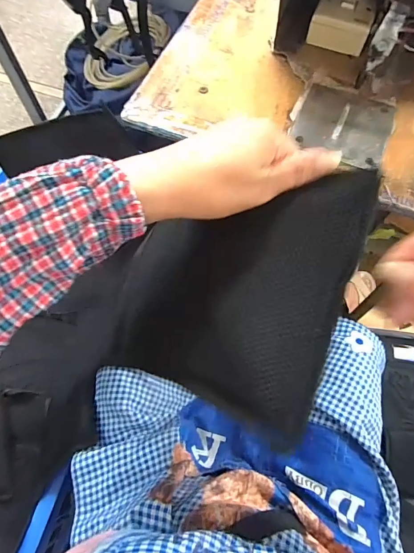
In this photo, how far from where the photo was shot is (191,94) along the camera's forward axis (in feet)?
1.70

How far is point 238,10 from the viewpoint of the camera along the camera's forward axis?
0.60 metres

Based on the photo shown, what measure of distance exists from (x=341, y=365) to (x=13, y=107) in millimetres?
1753

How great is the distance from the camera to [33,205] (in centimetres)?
19.8

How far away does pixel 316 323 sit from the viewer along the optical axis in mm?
221

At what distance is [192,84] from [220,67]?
0.06m

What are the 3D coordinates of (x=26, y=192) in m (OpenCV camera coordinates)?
(-0.103, -0.048, 0.201)

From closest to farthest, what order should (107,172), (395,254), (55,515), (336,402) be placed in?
(107,172), (395,254), (336,402), (55,515)

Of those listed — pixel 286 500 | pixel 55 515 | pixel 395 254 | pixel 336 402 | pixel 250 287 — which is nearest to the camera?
pixel 395 254

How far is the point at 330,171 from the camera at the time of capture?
0.829ft

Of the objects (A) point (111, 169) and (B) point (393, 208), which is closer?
(A) point (111, 169)

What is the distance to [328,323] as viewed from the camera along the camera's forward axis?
21.9 centimetres

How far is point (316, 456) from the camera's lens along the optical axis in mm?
471

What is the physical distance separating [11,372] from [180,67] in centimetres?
64.9

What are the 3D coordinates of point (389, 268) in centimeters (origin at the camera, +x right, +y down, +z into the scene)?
(11.5, -0.5, 22.2)

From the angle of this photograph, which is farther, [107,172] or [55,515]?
[55,515]

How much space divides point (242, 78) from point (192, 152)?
385 mm

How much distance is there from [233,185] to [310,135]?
31.7cm

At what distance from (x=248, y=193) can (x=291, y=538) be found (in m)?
0.37

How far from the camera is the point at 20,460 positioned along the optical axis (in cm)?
66.4

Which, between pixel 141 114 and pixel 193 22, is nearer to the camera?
pixel 141 114

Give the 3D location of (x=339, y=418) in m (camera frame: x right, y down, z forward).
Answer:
(0.177, 0.190, 0.470)

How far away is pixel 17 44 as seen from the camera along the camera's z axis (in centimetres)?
165.1
